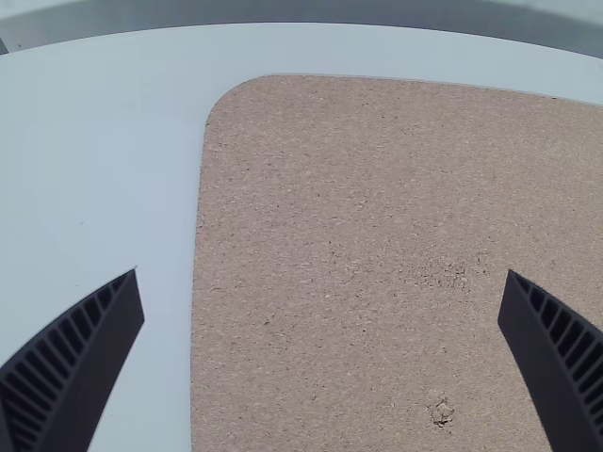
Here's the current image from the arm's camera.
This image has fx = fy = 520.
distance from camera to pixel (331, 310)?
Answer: Around 24.7 centimeters.
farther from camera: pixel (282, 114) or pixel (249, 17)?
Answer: Pixel (249, 17).
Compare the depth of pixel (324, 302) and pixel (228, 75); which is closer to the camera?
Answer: Pixel (324, 302).
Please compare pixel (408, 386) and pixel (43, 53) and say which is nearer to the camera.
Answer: Pixel (408, 386).
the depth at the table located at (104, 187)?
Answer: Around 26.0 centimeters.
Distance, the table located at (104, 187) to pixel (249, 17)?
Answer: Around 45.4 centimeters.
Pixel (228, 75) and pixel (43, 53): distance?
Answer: Around 14.2 centimeters.
